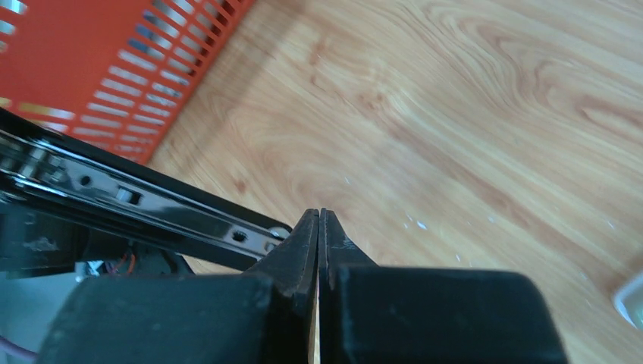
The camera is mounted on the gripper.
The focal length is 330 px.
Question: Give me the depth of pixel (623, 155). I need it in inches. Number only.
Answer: 9.0

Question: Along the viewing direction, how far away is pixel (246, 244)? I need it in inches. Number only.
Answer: 6.7

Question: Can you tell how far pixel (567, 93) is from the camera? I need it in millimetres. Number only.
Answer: 248

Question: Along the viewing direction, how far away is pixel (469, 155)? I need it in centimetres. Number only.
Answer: 27.2

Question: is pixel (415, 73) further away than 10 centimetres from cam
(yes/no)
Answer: yes

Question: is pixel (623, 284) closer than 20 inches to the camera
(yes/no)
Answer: yes

